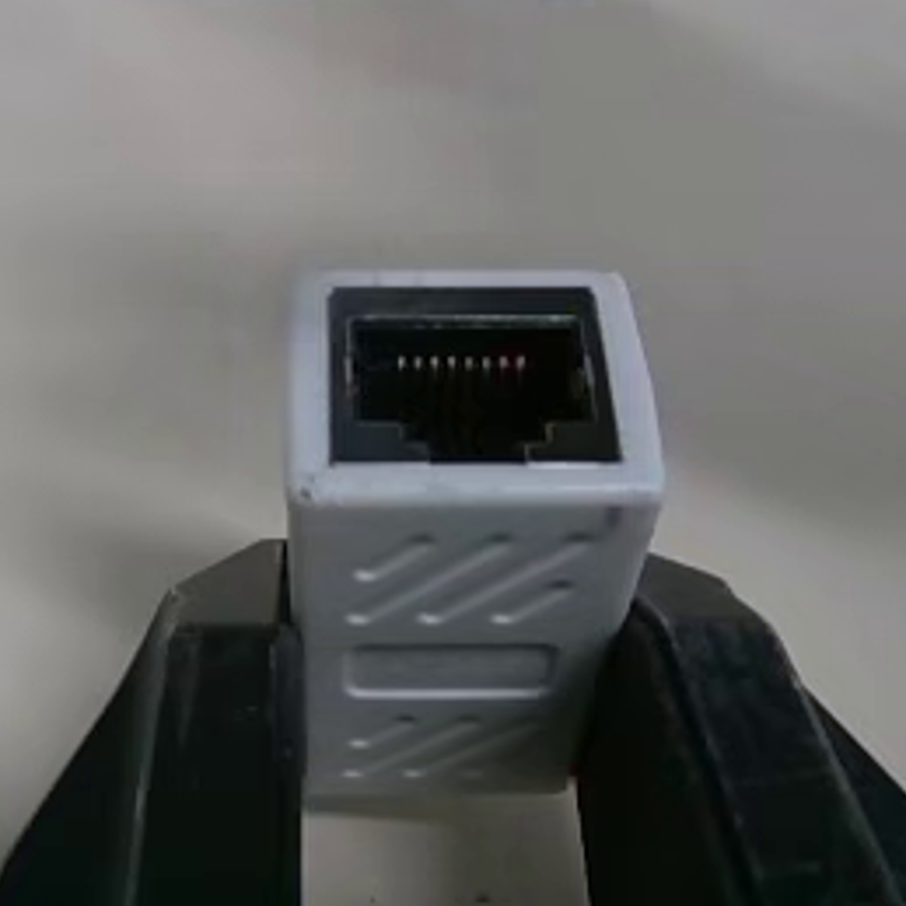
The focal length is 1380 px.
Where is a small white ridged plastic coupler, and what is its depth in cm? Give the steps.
Position in the image: (456, 533)
Opposite edges: (288, 540), (648, 540)
Span in the image = 648 - 288 = 360 px
True span ~ 2.0 cm
Depth = focal length * true span / span in the image = 1380 * 2.0 / 360 = 7.7 cm
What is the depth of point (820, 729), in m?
0.073
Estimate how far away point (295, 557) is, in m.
0.079
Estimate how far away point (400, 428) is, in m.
0.080
